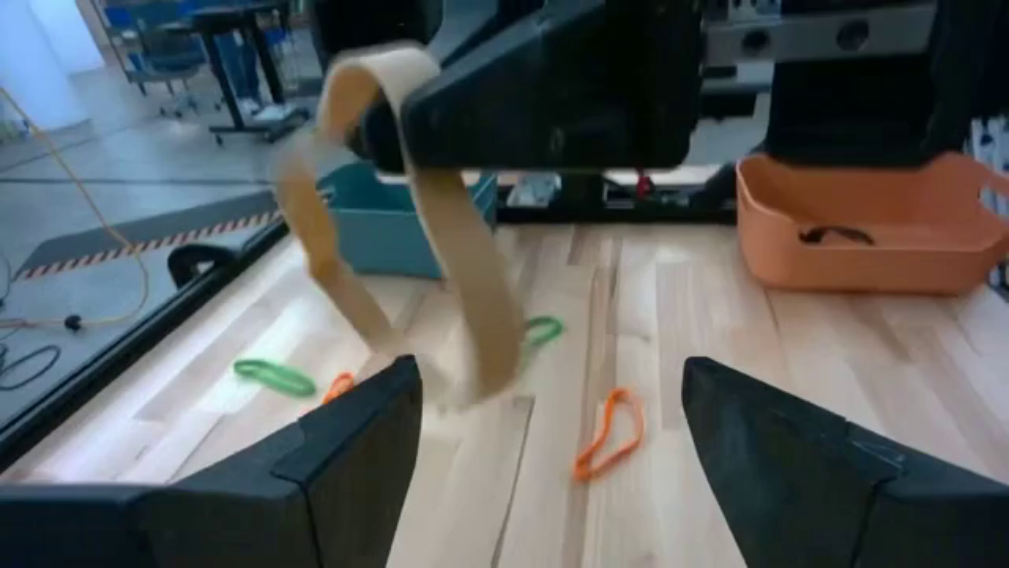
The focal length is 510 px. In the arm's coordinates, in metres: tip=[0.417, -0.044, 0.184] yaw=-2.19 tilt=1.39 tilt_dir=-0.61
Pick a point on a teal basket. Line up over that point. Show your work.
Teal basket: at (383, 242)
Going straight down, the gripper lands: below the image
Error right in the image ≈ -0.141 m
Error up in the image ≈ 0.367 m
Image right, in the arm's axes = (cos(yaw), sin(yaw)) = (cos(-2.19), sin(-2.19)) = (-0.580, -0.814)
Image up, in the arm's axes = (-sin(yaw), cos(yaw)) = (0.814, -0.580)
Move = error right * image right + error up * image up = -0.141 * (-0.580, -0.814) + 0.367 * (0.814, -0.580) = (0.381, -0.098) m
New position = tip + move = (0.417, -0.044) + (0.381, -0.098) = (0.798, -0.142) m
Length of the move = sqrt(0.381^2 + (-0.098)^2) = 0.393 m
Lined up before the move (within 0.02 m)? 0.393 >= 0.02, so no
